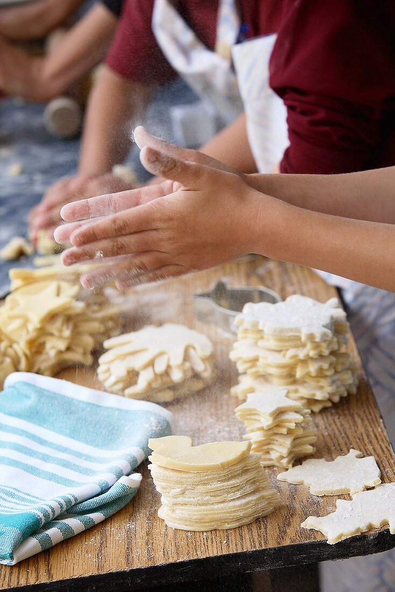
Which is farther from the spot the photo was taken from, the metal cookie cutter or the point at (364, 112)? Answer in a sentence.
The more distant is the metal cookie cutter.

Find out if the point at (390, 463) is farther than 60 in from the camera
No.

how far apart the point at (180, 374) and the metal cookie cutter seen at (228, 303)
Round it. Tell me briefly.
Somewhere around 5 in.

